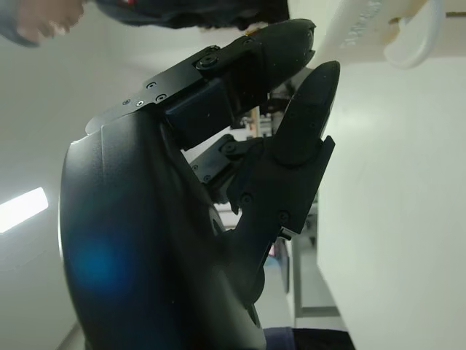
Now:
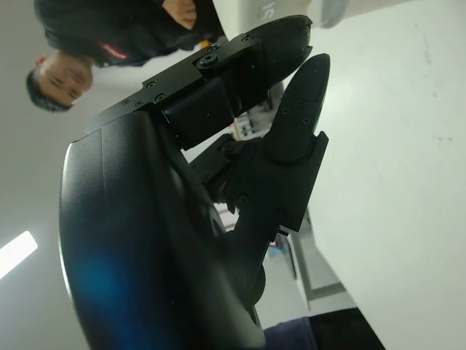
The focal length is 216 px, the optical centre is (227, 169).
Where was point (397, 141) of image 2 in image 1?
[428, 177]
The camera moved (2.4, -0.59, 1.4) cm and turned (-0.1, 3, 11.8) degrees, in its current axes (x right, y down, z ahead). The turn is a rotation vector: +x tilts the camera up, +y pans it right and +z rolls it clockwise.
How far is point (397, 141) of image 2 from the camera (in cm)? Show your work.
In image 1: (428, 177)
Lens distortion: small
With the camera's turn undone = (428, 177) rotated by (0.1, -3, -11.8) degrees = (405, 138)
Parallax in x = 405 - 397 = 8 px, too small to triangulate
Depth ≈ 25.8 cm
